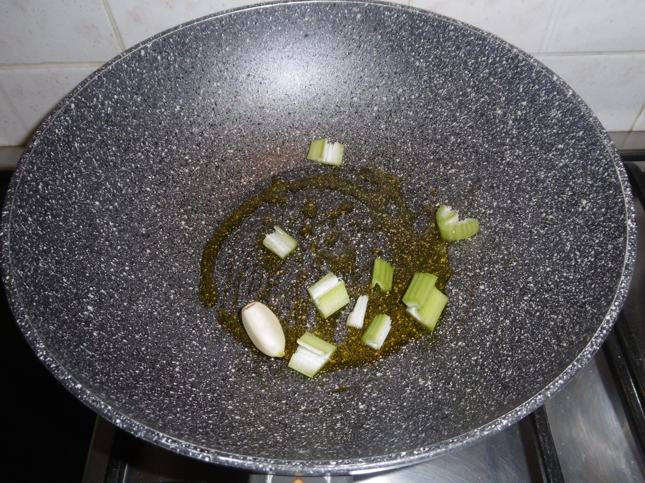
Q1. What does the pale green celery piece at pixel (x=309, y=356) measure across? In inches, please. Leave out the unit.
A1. 0.7

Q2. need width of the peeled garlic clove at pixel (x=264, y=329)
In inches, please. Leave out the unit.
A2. 0.6

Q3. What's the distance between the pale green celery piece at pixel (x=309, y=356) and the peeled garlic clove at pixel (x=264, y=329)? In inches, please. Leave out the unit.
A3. 1.0

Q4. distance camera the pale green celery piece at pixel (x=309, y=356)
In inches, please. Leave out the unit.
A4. 11.7

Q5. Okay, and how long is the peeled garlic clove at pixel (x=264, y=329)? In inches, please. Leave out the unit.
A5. 1.2

